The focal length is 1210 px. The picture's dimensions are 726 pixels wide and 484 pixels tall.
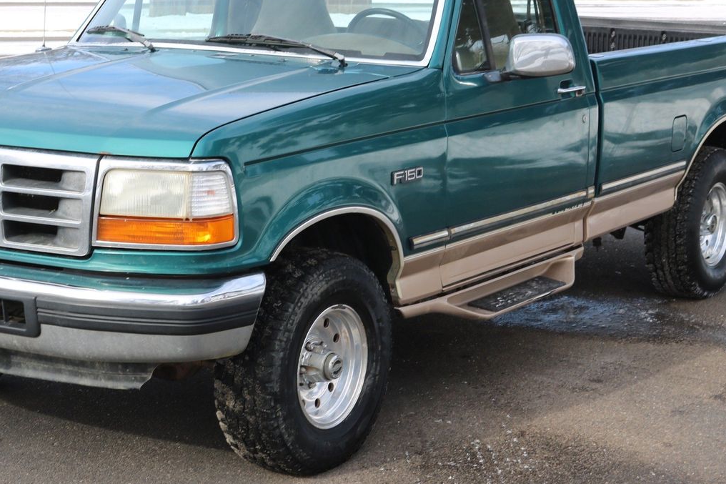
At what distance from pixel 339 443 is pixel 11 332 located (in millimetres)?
1265

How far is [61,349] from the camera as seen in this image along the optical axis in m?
3.91

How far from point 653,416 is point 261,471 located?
173 cm

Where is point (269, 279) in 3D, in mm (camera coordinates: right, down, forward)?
(-325, 129, 4196)

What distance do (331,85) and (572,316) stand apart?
2.74 m

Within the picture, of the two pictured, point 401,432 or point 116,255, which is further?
point 401,432

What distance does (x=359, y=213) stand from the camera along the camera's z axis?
4421 mm

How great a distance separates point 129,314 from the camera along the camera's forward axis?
12.5 ft

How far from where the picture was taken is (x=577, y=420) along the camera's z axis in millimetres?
5093

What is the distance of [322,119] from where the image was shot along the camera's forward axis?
420 cm

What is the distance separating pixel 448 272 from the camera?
16.5 ft

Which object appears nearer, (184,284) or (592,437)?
(184,284)

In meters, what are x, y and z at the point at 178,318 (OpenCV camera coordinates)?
(-0.58, 0.24, 3.80)

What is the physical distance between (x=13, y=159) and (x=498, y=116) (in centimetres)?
208

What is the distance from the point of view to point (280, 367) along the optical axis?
4131 mm

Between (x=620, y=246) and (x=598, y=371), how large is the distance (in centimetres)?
279

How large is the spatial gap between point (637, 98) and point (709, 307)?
1.53m

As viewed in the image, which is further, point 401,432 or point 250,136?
point 401,432

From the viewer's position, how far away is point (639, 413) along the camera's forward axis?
5200mm

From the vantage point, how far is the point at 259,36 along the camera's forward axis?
508 cm

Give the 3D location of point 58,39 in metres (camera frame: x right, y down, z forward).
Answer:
(-5.24, -3.48, 20.62)
